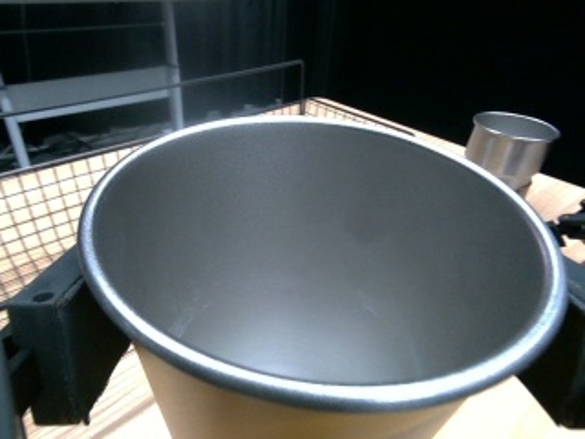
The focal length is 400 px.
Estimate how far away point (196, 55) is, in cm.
219.3
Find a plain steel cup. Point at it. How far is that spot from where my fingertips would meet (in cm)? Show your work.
Where the fingertips would meet: at (295, 246), depth: about 11.4 cm
Plain steel cup: at (510, 139), depth: about 36.9 cm
Ahead = object depth - fingertip depth = 36.9 - 11.4 = 25.5 cm
Right of the fingertips: about 22.4 cm
Down from the fingertips: about -8.2 cm
Straight-line distance = sqrt(ahead^2 + right^2 + down^2) = sqrt(25.5^2 + 22.4^2 + (-8.2)^2) = 34.9 cm
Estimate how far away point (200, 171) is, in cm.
9.3
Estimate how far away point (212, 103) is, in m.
2.405
